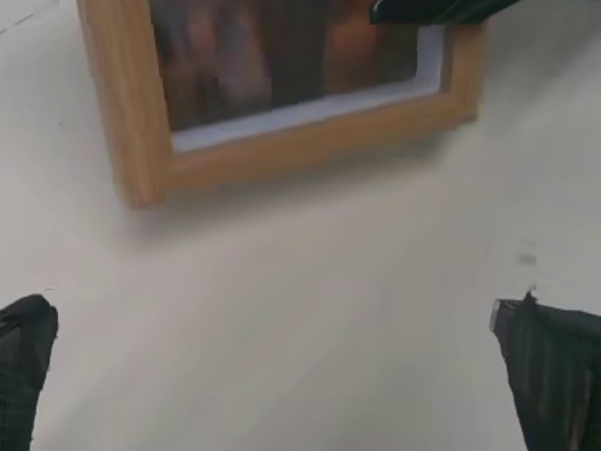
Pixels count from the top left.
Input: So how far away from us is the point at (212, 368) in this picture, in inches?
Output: 6.9 inches.
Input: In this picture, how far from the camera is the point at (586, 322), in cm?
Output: 8.8 centimeters.
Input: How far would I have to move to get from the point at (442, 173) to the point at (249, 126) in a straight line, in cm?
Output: 6.9 centimeters.
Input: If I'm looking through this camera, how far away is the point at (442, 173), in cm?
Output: 22.8 centimeters.
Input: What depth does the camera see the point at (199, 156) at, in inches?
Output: 7.7 inches.
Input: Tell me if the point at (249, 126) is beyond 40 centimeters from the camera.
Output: No.
